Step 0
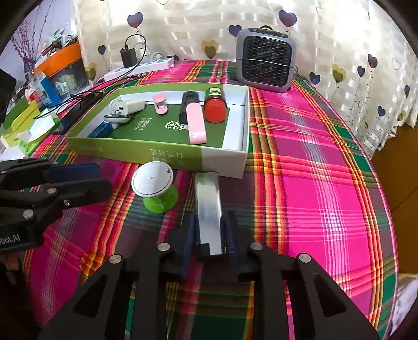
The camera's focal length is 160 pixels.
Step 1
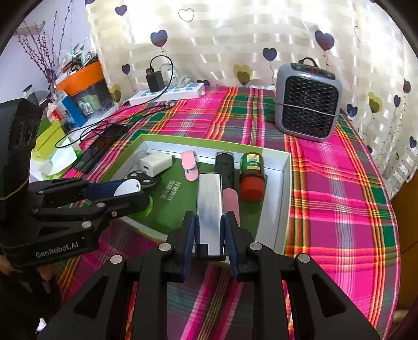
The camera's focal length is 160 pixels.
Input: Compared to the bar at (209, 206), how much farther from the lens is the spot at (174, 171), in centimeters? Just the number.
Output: 10.6
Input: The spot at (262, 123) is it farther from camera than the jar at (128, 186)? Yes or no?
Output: yes
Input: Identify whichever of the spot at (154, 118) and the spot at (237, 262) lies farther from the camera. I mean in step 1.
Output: spot at (154, 118)
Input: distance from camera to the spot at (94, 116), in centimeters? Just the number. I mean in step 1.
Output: 48.8
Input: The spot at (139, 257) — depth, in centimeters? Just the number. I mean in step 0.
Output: 7.3
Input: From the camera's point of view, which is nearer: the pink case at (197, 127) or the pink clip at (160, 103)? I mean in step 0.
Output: pink case
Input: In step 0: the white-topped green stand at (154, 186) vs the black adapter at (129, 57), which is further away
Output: black adapter
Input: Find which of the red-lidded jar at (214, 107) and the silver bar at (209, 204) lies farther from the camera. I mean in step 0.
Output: red-lidded jar
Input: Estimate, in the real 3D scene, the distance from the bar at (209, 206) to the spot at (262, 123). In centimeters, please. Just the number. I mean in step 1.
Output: 22.5
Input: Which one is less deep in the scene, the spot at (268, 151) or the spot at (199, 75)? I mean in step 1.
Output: spot at (268, 151)
